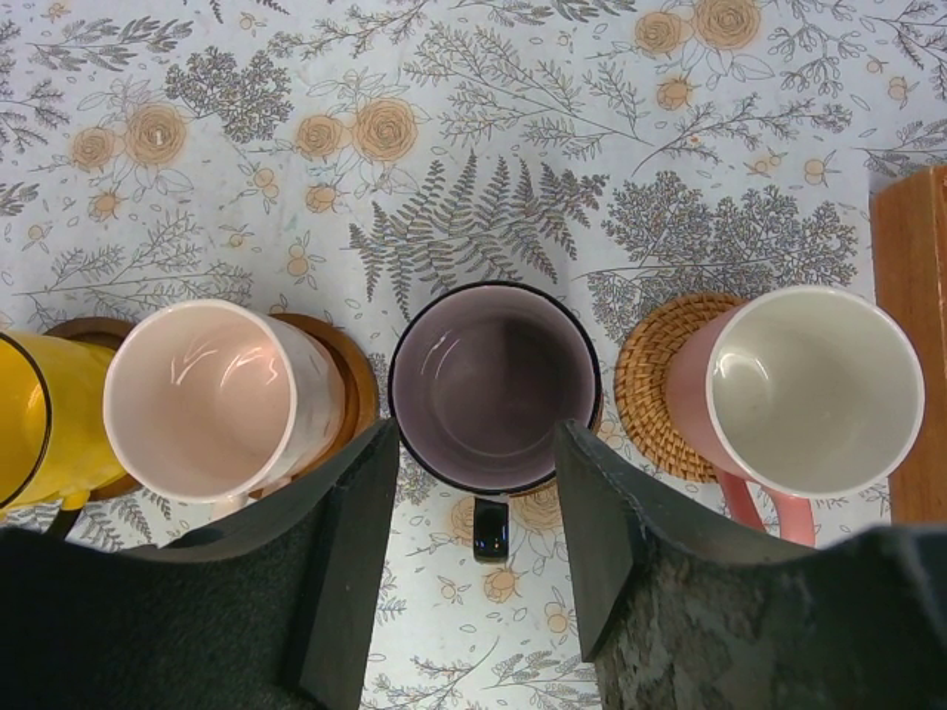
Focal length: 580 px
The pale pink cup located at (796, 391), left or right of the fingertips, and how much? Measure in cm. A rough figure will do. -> right by 16 cm
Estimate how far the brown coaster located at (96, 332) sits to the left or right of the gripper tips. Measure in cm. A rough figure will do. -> left by 23 cm
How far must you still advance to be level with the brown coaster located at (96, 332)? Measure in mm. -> 151 mm
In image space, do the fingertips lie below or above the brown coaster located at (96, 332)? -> below
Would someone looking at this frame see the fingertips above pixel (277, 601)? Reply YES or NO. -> YES
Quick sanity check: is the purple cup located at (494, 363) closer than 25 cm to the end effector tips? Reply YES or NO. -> YES
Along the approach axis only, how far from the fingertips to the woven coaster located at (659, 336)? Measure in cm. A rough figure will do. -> 14 cm
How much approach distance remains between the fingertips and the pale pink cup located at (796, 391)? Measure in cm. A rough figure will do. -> 9 cm
